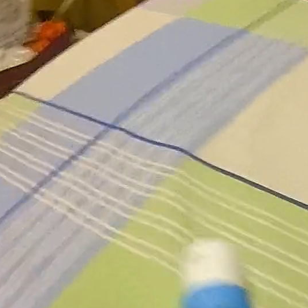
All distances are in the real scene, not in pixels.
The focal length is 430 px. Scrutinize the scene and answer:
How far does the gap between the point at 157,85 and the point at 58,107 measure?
79mm

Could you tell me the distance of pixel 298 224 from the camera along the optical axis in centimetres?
21.0

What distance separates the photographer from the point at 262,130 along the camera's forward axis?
27.3 cm

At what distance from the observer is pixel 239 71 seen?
33.2cm

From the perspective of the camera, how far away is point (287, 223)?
21.2cm

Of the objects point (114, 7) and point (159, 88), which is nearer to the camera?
point (159, 88)

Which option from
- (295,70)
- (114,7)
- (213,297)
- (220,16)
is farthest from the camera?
(114,7)

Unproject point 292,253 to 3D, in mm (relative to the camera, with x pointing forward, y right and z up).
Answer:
(197, 67, -47)

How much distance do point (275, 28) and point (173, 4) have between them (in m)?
0.127

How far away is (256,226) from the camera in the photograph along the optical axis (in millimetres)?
215

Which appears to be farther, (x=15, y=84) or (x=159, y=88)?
(x=15, y=84)

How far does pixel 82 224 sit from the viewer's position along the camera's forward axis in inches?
9.31

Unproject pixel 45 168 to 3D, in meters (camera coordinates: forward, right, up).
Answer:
(0.281, -0.072, -0.008)

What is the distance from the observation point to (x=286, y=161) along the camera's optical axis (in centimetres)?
24.8

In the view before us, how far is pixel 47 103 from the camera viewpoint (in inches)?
13.58

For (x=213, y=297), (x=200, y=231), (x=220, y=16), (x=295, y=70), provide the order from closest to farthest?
(x=213, y=297), (x=200, y=231), (x=295, y=70), (x=220, y=16)

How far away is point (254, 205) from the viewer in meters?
0.225

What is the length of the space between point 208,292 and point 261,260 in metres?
0.065

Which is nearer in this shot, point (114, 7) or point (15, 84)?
point (15, 84)

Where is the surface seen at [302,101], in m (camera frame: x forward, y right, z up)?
(0.291, 0.102, 0.039)

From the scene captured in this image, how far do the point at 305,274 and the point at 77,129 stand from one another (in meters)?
0.189

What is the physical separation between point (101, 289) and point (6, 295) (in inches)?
2.08

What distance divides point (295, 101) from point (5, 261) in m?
0.215
